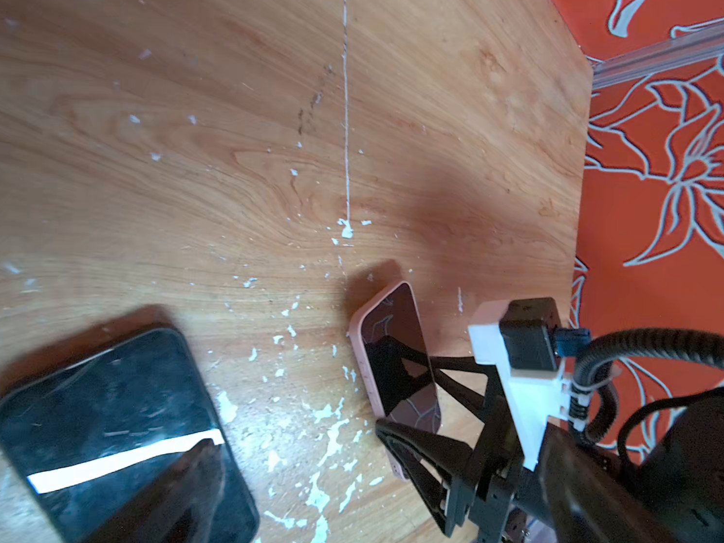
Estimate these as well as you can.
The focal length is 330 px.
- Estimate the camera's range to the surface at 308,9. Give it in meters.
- That's 0.223 m.
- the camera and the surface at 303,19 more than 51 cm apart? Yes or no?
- no
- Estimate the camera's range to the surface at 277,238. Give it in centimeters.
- Roughly 22.3 cm from the viewpoint.
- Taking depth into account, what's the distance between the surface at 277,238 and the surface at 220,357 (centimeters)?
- approx 7.8 cm
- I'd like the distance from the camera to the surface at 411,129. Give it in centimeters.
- Maybe 29.6 cm.
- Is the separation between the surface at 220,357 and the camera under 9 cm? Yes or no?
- no
